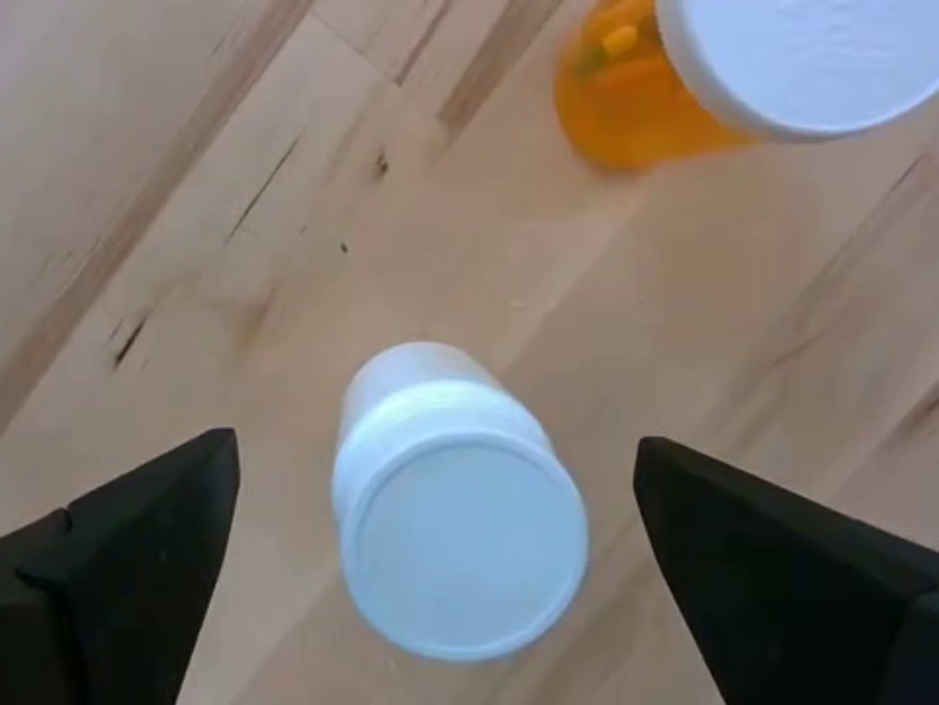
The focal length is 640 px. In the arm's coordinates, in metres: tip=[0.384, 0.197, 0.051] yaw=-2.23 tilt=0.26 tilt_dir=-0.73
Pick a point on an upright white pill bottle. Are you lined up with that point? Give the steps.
Upright white pill bottle: at (458, 504)
Where the gripper would land: (448, 467)
Offset right in the picture ≈ -0.001 m
Offset up in the picture ≈ 0.001 m
Picture right, in the arm's axes = (cos(yaw), sin(yaw)) = (cos(-2.23), sin(-2.23)) = (-0.612, -0.790)
Picture up, in the arm's axes = (-sin(yaw), cos(yaw)) = (0.790, -0.612)
Move = offset right × picture right + offset up × picture up = -0.001 × (-0.612, -0.790) + 0.001 × (0.790, -0.612) = (0.001, 0.000) m
Target = tip + move = (0.384, 0.197) + (0.001, 0.000) = (0.385, 0.197) m
Length of the move = √(0.001² + 0.000²) = 0.001 m
Lined up (within 0.02 m)? 0.001 < 0.02, so yes
